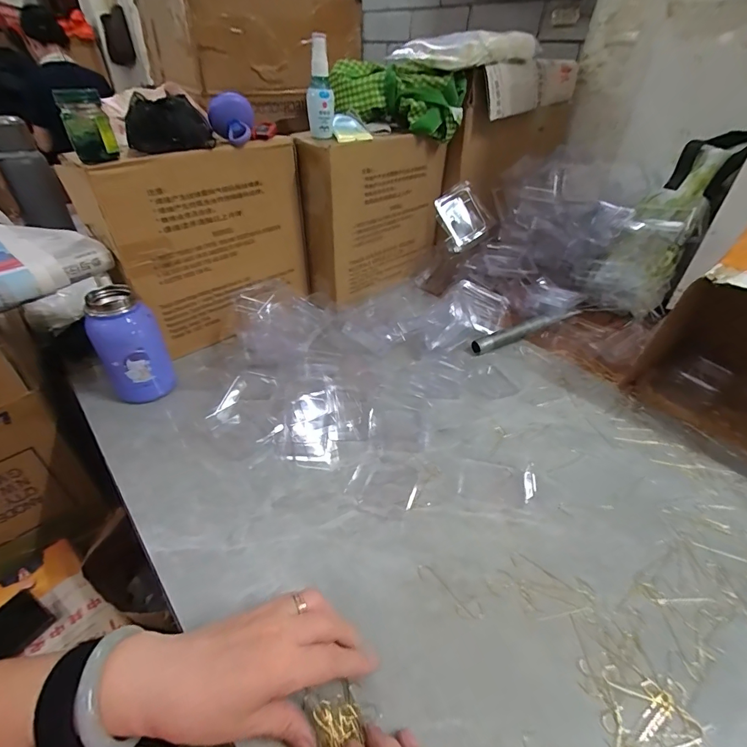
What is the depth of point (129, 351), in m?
0.47
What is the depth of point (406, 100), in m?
0.60
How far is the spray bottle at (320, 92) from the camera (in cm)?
55.3
